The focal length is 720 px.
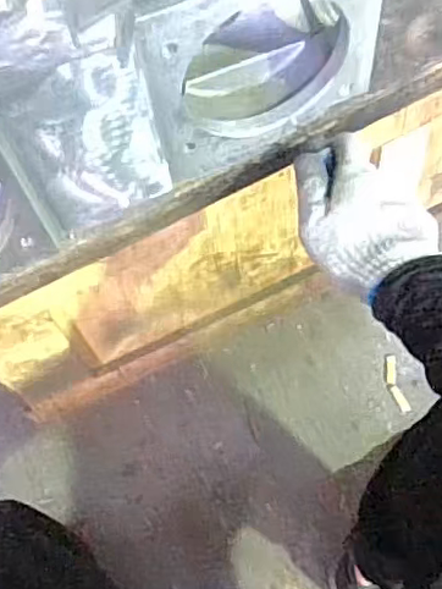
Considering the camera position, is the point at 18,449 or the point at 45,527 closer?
the point at 45,527

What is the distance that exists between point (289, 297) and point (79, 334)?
33.1 cm

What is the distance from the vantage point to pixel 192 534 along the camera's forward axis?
962 millimetres

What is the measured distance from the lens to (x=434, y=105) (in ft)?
2.738

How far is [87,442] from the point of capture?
1029mm

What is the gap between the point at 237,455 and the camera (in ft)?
3.314

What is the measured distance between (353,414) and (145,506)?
1.044 feet

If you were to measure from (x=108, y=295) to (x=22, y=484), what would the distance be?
13.89 inches

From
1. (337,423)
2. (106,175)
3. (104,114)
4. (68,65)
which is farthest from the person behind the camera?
(337,423)

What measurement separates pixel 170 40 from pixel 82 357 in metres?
0.568

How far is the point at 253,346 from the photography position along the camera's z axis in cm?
106.2

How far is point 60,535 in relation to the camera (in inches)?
22.69

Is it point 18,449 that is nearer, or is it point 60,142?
point 60,142

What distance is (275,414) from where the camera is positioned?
3.394 feet

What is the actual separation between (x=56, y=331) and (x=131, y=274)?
113mm

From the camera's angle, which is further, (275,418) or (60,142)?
(275,418)

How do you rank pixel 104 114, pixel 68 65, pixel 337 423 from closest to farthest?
pixel 68 65, pixel 104 114, pixel 337 423

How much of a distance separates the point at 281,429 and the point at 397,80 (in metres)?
0.557

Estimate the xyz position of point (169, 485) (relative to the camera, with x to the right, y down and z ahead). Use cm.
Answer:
(-7.3, 26.7, 99.5)

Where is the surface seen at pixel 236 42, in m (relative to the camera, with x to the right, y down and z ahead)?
(0.012, -0.203, 0.581)

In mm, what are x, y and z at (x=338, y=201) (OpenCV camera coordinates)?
(82, -65, 506)

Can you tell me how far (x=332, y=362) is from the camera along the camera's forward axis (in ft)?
3.429

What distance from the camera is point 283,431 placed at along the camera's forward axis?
3.358ft
